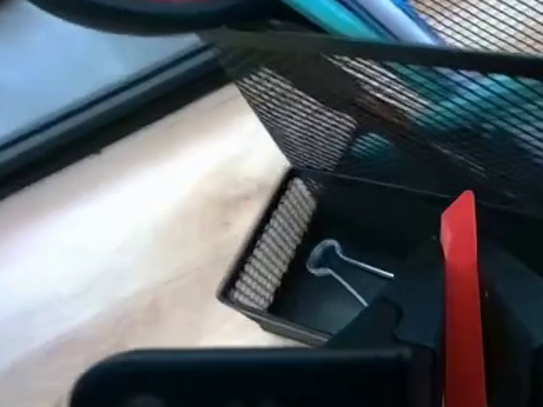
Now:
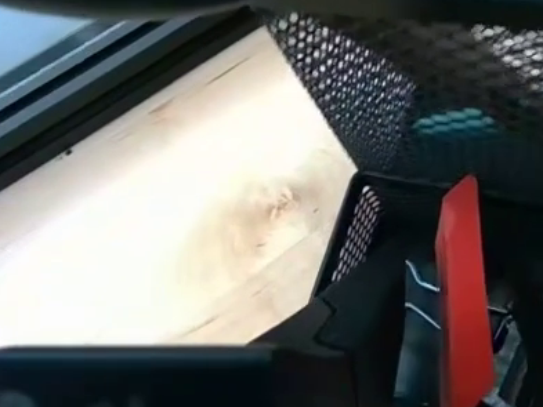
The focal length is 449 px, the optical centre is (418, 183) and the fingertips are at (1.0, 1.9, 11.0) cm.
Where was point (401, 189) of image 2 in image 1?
[321, 179]
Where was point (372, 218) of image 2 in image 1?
[301, 201]
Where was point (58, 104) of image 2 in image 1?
[93, 118]
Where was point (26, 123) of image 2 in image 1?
[68, 130]
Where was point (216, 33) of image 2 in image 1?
[215, 76]
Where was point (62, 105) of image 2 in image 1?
[96, 119]
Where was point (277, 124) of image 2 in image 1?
[253, 140]
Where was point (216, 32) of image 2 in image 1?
[215, 75]
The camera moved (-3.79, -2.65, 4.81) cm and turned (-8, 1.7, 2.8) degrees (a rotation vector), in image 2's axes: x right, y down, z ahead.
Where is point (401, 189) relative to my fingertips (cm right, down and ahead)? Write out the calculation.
Match in image 1: (321, 179)
Lens distortion: small
With the camera's turn undone = (321, 179) rotated by (8, -1.7, -2.8) degrees = (304, 121)
Shift in x = 304 - 401 = -97 px
Pixels from centre = 304 - 418 = -114 px
Depth = (focal length * move right - pixels from centre * move ahead) / shift = (449 * (-3.79) - (-114) * 4.81) / (-97) = (-1701.71 - (-548.34)) / (-97) = -1153.37 / (-97) = 11.9 cm
Right of the camera = (x - centre x) * depth / focal length = (401 - 418) * 11.9 / 449 = -0.5 cm
Down from the camera = (y - centre y) * depth / focal length = (189 - 183) * 11.9 / 449 = 0.2 cm
From the fingertips = (right, down, depth) - fingertips = (-0.5, 0.2, 11.9) - (1.0, 1.9, 11.0) = (-1.5, -1.7, 0.9) cm
Between the fingers? maybe
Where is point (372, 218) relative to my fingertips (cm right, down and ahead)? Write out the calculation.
Match in image 1: (301, 201)
Lens distortion: small
With the camera's turn undone = (301, 201) rotated by (8, -1.7, -2.8) degrees = (286, 144)
Shift in x = 286 - 372 = -86 px
Pixels from centre = 286 - 418 = -132 px
Depth = (focal length * move right - pixels from centre * move ahead) / shift = (449 * (-3.79) - (-132) * 4.81) / (-86) = (-1701.71 - (-634.92)) / (-86) = -1066.79 / (-86) = 12.4 cm
Right of the camera = (x - centre x) * depth / focal length = (372 - 418) * 12.4 / 449 = -1.3 cm
Down from the camera = (y - centre y) * depth / focal length = (218 - 183) * 12.4 / 449 = 1.0 cm
From the fingertips = (right, down, depth) - fingertips = (-1.3, 1.0, 12.4) - (1.0, 1.9, 11.0) = (-2.3, -0.9, 1.4) cm
Between the fingers? no
